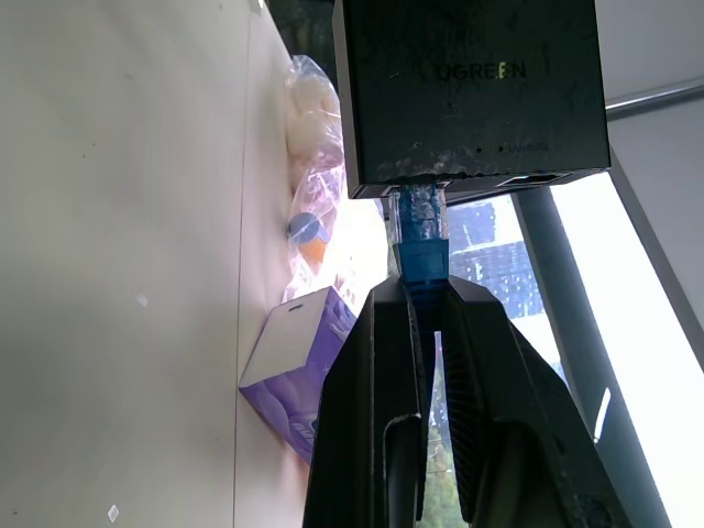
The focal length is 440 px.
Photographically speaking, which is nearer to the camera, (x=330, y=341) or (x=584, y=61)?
(x=584, y=61)

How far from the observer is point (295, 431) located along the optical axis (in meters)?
0.316

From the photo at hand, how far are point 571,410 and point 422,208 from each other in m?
0.045

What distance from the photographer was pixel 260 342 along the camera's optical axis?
327 mm

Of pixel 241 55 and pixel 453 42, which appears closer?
pixel 453 42

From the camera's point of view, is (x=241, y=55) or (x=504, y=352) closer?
(x=504, y=352)

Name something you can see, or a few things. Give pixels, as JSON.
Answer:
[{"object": "blue Ethernet cable", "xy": [420, 237]}]

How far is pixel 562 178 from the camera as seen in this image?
0.090 meters

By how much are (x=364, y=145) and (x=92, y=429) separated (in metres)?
0.165

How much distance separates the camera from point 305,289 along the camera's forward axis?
0.426 meters

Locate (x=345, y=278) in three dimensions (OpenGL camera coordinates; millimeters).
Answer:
(-1, -18, -491)

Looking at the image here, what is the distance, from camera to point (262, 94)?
43.0 centimetres

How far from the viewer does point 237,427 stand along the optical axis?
0.280 metres

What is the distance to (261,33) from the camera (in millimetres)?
479

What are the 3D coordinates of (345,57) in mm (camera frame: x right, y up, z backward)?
(0, 39, -81)

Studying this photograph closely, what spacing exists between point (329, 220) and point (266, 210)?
0.083 metres

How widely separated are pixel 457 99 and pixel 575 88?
0.92 inches

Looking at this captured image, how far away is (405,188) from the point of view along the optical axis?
0.286 ft
